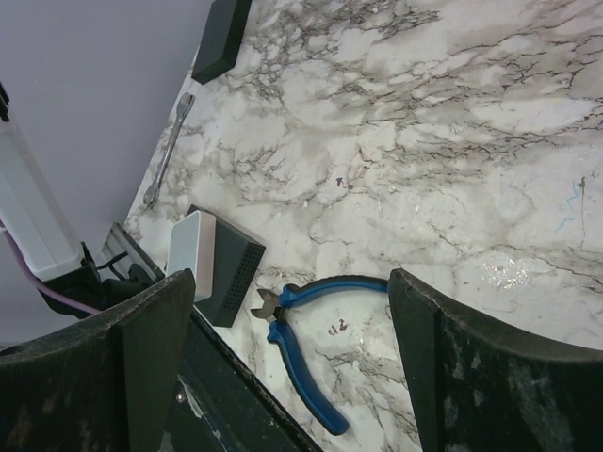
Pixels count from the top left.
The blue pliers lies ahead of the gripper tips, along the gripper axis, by 85 millimetres.
